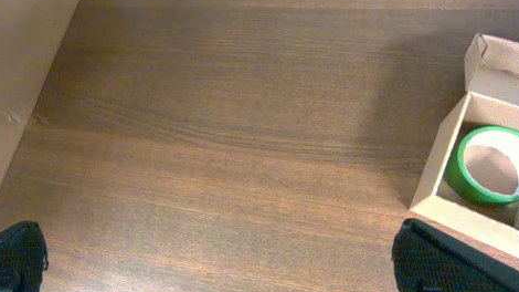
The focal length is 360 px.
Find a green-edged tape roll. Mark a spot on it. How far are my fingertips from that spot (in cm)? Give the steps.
Where the fingertips would meet: pixel (222, 239), depth ≈ 9.5 cm
Green-edged tape roll: pixel (501, 138), depth ≈ 43.9 cm
Ahead = object depth - fingertip depth = 43.9 - 9.5 = 34.4 cm
Right of the fingertips ≈ 34.2 cm
Down from the fingertips ≈ -0.2 cm
Distance = √(ahead² + right² + down²) = √(34.4² + 34.2² + (-0.2)²) = 48.5 cm
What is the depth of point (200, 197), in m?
0.537
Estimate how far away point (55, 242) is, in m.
0.562
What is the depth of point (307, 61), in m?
0.589
